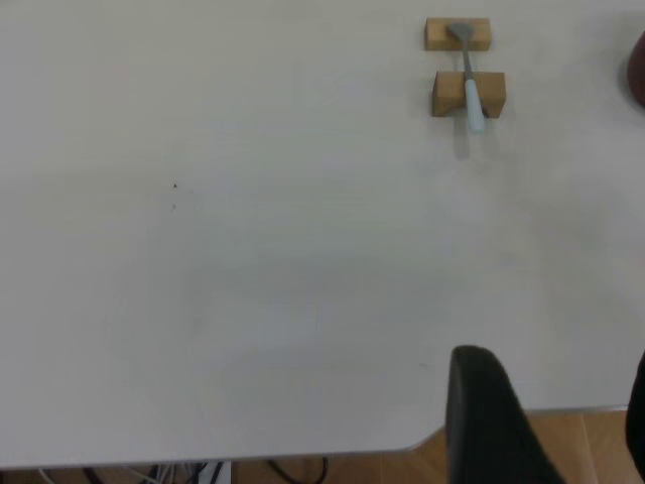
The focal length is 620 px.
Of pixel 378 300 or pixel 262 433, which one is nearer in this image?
pixel 262 433

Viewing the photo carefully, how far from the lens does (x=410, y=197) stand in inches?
21.69

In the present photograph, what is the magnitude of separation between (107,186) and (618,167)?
46.0 centimetres

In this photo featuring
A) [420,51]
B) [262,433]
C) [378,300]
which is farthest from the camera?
[420,51]

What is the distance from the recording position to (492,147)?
0.57 m

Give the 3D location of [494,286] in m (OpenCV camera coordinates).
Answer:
(0.136, 0.031, 0.510)

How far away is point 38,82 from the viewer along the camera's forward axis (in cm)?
61.9

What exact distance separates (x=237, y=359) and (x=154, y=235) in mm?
137

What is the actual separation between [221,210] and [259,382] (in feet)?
0.53

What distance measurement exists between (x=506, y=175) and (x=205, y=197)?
0.892 feet

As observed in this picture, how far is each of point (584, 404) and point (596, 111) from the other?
0.28m

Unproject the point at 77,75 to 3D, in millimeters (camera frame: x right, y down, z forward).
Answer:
(-251, -174, 622)

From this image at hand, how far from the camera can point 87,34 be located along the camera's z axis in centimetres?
64.7

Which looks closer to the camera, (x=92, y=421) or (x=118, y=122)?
(x=92, y=421)

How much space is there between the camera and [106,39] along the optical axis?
64.2cm

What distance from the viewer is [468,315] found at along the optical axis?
0.50 meters

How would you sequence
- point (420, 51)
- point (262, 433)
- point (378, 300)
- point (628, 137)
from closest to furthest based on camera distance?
point (262, 433) → point (378, 300) → point (628, 137) → point (420, 51)

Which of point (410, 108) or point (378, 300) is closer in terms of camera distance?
point (378, 300)

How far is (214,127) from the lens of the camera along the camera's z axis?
0.59 metres

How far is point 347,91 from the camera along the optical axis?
60.6 centimetres

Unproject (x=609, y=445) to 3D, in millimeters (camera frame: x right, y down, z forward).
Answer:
(601, 421, 1339)

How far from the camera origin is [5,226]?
0.55m

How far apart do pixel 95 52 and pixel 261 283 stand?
316mm
